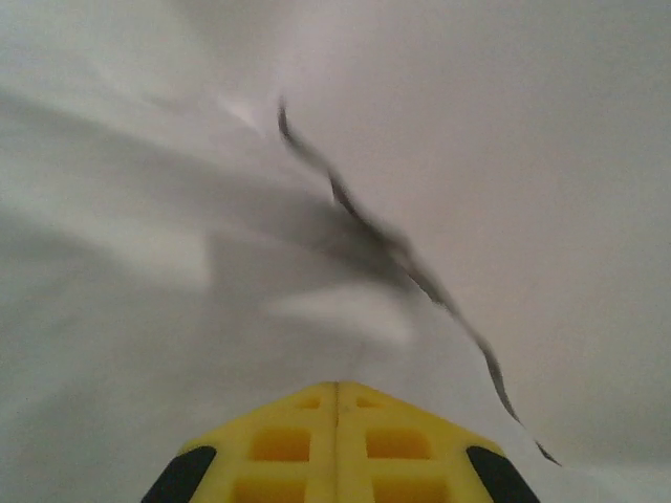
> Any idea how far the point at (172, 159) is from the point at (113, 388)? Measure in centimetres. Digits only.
9.2
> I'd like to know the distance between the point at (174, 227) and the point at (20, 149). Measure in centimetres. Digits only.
5.6
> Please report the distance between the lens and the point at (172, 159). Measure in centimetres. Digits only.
16.3
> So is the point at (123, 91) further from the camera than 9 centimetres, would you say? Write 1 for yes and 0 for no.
1
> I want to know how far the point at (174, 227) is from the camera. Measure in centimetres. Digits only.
14.5
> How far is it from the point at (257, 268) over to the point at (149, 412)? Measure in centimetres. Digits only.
5.9
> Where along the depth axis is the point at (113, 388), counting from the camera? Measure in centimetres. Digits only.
10.7
